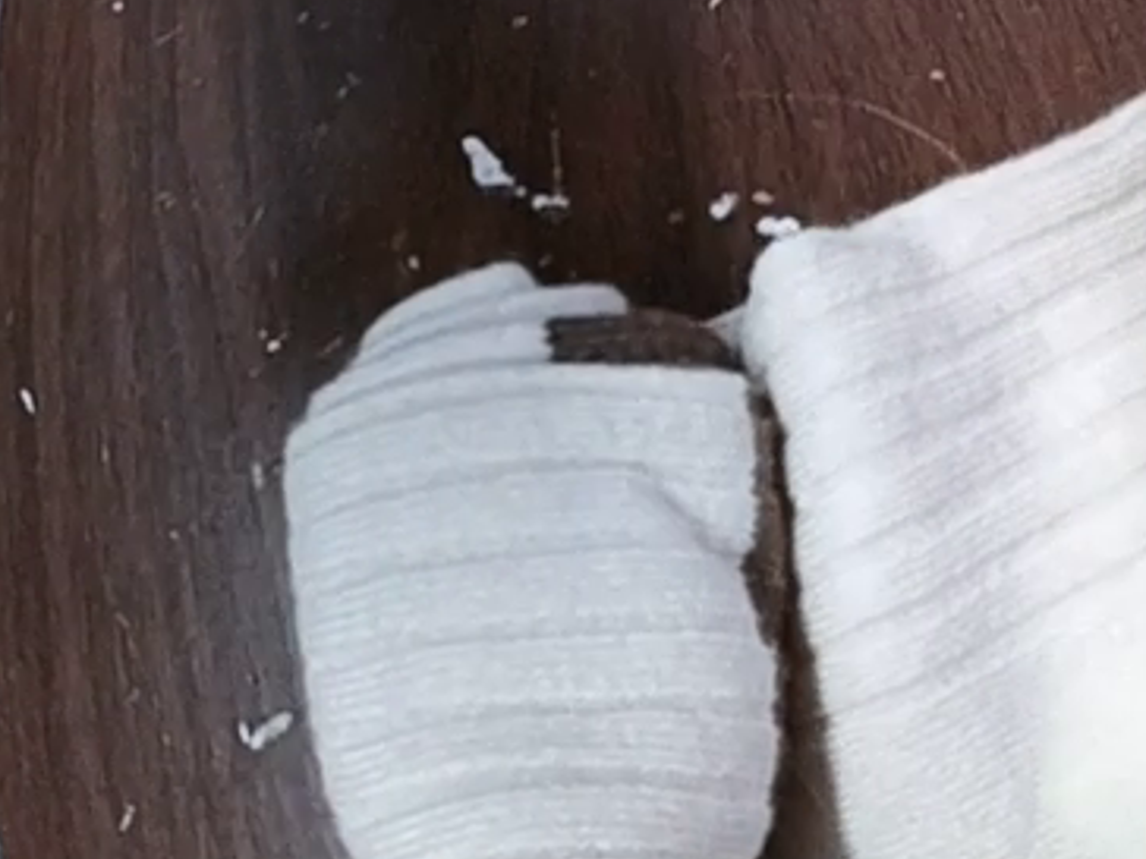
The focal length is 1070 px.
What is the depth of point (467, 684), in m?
0.078
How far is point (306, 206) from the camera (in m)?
0.138
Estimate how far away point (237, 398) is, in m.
0.134
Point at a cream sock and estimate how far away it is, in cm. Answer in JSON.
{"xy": [533, 652], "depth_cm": 7.8}
